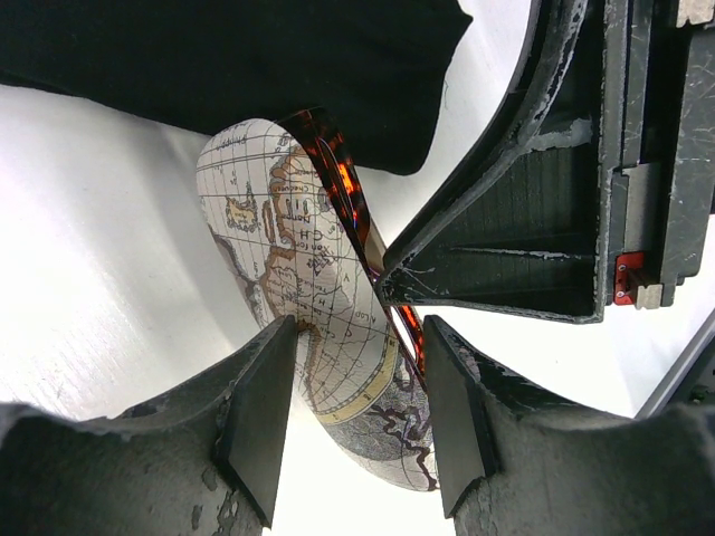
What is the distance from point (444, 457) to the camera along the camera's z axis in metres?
0.110

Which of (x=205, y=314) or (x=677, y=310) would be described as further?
(x=677, y=310)

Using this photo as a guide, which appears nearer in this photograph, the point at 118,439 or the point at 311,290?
the point at 118,439

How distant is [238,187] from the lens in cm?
14.1

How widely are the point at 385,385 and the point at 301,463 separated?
0.093m

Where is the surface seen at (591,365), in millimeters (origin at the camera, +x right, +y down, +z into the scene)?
(172, 75, 329)

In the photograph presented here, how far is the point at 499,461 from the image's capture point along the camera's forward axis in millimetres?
67

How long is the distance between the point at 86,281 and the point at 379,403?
0.120 metres

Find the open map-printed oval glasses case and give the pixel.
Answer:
(279, 240)

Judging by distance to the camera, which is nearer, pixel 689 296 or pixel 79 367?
pixel 79 367

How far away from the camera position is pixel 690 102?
0.331 feet

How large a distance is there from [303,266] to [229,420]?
0.070 metres

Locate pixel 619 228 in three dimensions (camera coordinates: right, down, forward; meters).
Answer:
(0.074, -0.011, 0.125)

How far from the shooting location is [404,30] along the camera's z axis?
0.214 metres

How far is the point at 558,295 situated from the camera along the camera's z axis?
14.7cm

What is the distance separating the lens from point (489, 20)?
0.880ft

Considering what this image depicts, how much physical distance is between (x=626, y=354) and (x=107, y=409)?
1.191 ft

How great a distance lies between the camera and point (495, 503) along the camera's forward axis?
7.0cm
